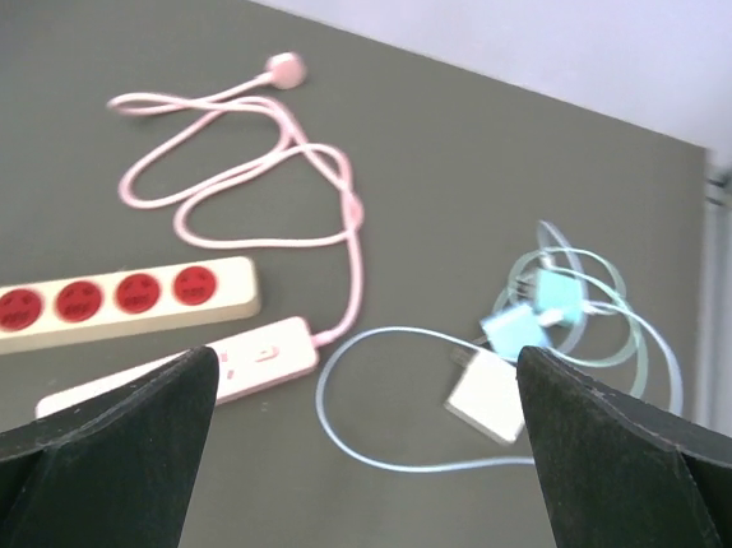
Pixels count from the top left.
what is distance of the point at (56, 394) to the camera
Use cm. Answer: 36.8 centimeters
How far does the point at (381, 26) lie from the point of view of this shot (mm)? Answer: 613 millimeters
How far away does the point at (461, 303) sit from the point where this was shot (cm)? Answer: 45.5 centimeters
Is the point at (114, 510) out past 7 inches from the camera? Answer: No
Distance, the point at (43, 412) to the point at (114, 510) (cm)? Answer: 33.2 centimeters
